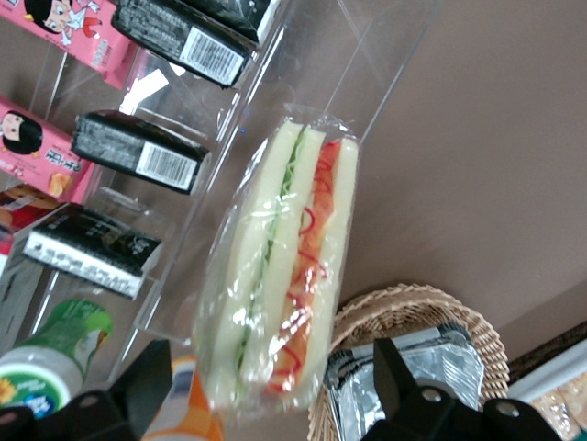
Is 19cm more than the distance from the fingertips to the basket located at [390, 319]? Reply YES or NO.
NO

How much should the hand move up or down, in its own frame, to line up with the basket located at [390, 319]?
down 9.9cm

